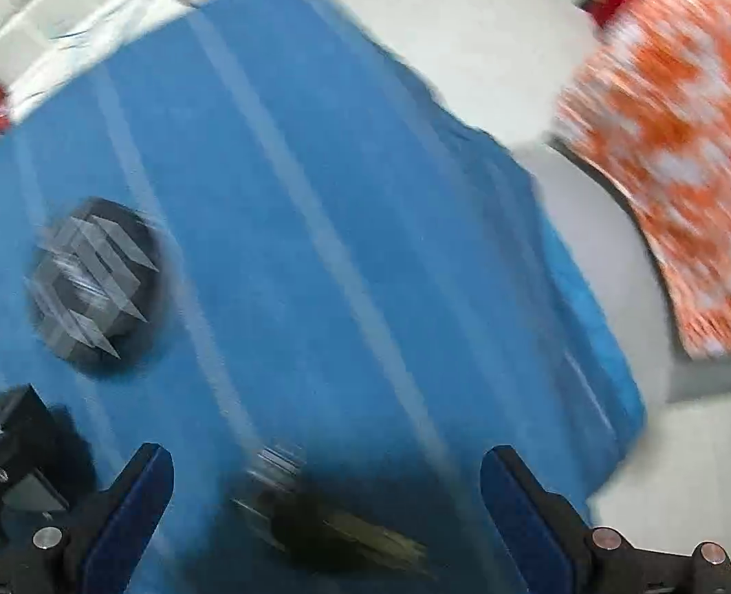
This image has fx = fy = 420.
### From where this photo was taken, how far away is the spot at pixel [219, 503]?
approximately 16 cm

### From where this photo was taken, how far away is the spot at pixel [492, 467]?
approximately 10 cm

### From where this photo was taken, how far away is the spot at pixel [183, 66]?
approximately 19 cm

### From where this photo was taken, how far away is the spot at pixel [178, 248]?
approximately 18 cm

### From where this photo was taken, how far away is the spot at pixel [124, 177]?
approximately 18 cm

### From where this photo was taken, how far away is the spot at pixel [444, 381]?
approximately 16 cm

